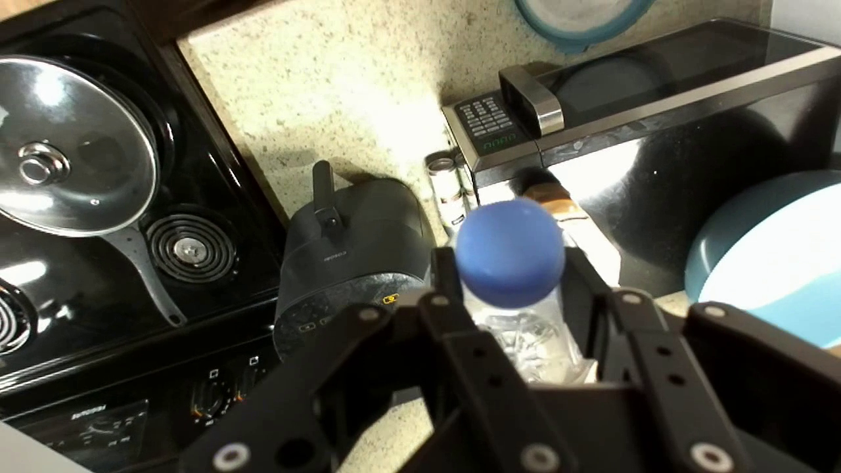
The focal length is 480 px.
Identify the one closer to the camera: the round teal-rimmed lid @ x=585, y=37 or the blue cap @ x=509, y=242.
The blue cap

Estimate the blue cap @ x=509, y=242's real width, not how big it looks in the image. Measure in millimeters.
About 33 mm

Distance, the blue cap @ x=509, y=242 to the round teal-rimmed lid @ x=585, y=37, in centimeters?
About 77.4 cm

